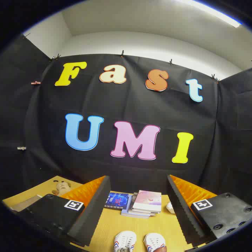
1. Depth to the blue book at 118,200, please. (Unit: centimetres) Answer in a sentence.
The range from the camera to the blue book at 118,200 is 55.5 centimetres.
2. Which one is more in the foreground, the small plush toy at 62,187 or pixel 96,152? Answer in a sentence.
Comparing how far the small plush toy at 62,187 and pixel 96,152 are from the camera, the nearer is the small plush toy at 62,187.
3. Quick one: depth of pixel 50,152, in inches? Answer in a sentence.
The estimated depth of pixel 50,152 from the camera is 35.3 inches.
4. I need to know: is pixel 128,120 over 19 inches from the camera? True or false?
true
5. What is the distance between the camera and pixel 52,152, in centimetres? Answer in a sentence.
Seen from the camera, pixel 52,152 lies at a depth of 89.5 centimetres.
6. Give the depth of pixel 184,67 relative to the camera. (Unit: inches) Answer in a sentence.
Relative to the camera, pixel 184,67 sits at a depth of 34.2 inches.
